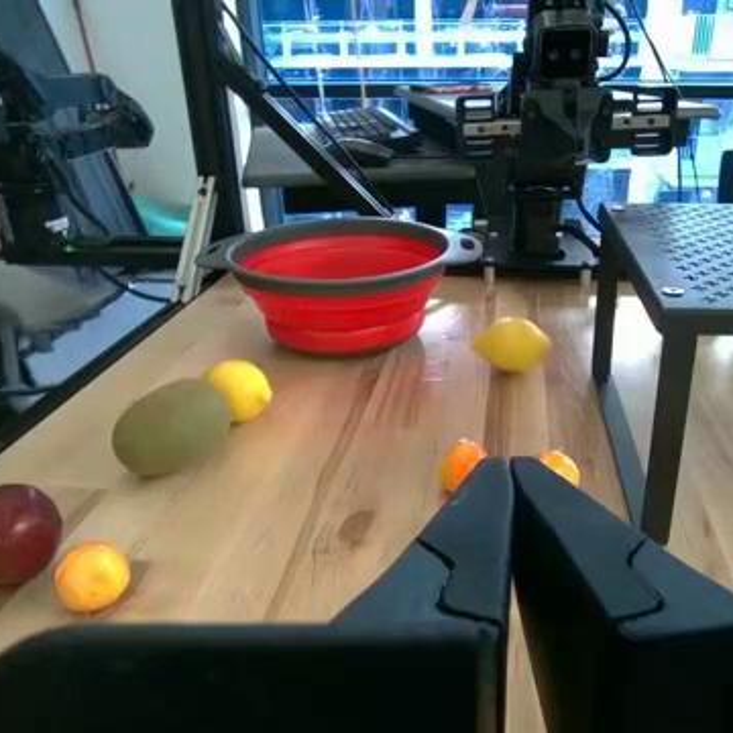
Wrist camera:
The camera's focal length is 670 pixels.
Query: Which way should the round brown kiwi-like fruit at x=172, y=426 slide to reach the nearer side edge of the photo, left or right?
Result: Left
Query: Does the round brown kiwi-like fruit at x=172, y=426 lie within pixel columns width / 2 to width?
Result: No
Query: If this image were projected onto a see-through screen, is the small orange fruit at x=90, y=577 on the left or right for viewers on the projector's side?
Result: Left
